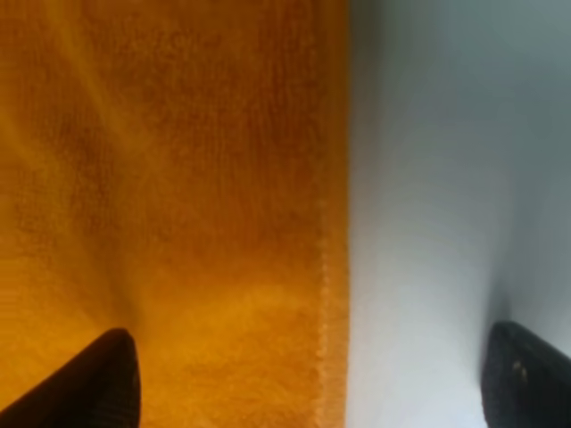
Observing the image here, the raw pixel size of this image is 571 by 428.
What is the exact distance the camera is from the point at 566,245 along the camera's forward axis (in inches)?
4.17

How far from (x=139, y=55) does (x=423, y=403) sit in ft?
0.32

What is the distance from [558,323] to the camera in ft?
0.36

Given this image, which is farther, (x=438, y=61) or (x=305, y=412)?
(x=305, y=412)

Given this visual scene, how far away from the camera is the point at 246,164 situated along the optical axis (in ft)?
0.37

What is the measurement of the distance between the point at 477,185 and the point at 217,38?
0.191 feet

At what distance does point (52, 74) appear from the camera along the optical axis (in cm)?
11.4

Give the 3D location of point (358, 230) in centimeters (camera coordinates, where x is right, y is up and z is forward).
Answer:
(1.6, -0.4, 11.5)

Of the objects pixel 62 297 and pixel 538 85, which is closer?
pixel 538 85

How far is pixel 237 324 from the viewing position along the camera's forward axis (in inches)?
4.91

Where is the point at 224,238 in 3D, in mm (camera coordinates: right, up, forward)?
(-13, -6, 119)

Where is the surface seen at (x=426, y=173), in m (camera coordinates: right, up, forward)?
(0.028, 0.007, 0.108)

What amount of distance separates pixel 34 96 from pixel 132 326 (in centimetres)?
5.6

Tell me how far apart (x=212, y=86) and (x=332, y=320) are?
5.7 cm

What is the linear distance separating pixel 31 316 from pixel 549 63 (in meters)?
0.12

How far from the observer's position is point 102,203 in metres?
0.12

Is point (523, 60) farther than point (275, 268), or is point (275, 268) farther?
point (275, 268)

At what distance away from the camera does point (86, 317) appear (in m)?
0.13

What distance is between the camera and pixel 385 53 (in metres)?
0.10

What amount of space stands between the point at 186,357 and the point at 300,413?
30mm

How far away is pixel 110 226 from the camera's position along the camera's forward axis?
0.12 m
